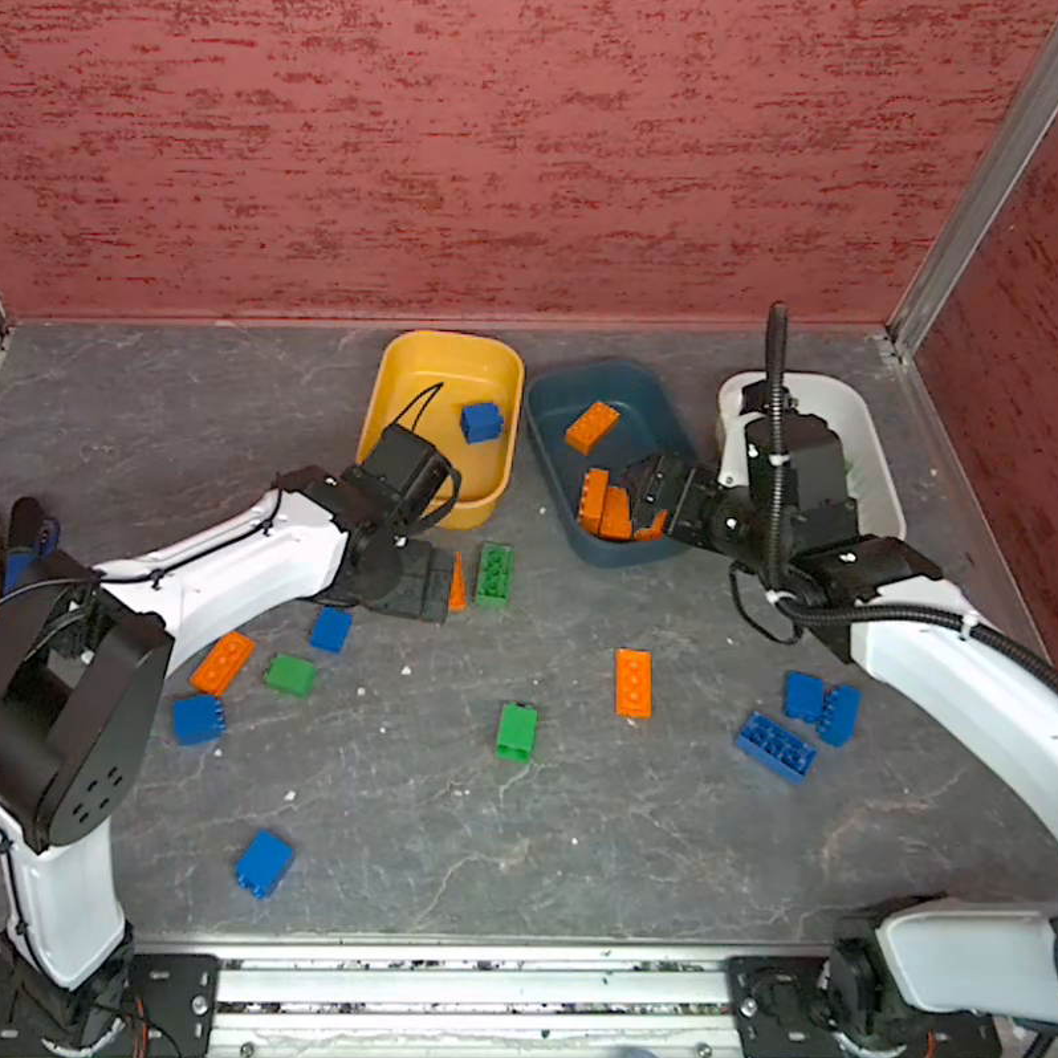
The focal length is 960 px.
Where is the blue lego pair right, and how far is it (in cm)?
(834, 711), 89.7 cm
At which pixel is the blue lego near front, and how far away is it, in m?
(264, 858), 0.833 m
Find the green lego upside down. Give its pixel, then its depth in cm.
(497, 561), 100.3 cm
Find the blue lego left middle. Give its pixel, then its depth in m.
(198, 719), 0.889 m
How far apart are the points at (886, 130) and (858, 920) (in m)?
0.795
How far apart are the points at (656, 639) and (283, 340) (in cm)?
58.6
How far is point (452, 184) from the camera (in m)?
1.099
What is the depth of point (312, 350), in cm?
121.8
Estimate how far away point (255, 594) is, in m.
0.593
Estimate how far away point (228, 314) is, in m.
1.267
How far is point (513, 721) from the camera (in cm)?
88.0
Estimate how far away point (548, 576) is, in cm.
101.1
